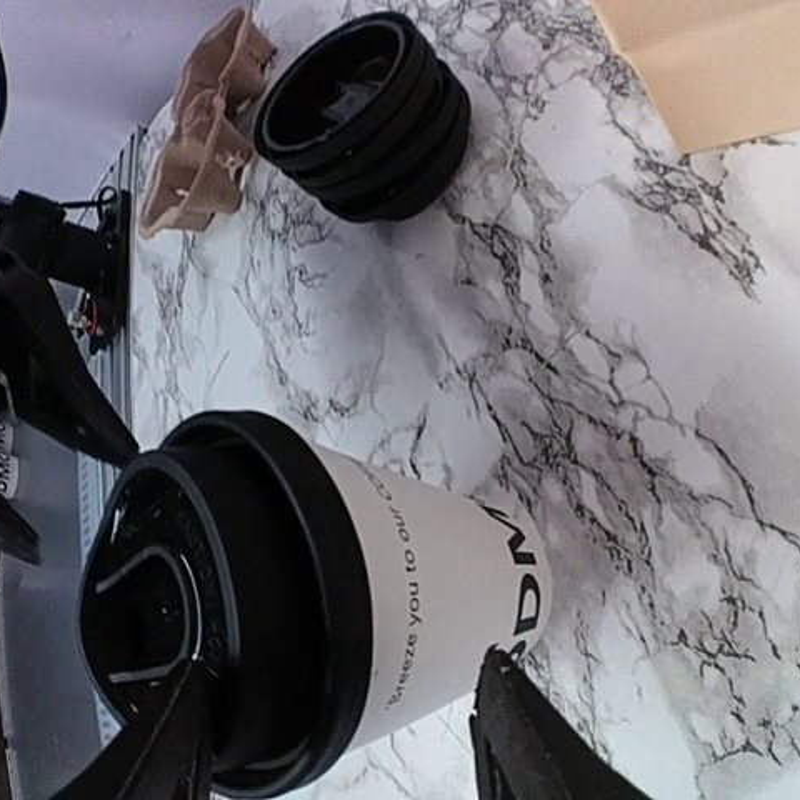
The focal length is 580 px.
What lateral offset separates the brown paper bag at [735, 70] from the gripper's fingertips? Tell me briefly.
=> Probably 11.7 cm right.
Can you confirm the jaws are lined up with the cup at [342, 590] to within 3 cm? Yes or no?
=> yes
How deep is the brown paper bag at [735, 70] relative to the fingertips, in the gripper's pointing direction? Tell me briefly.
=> 8.9 cm ahead.
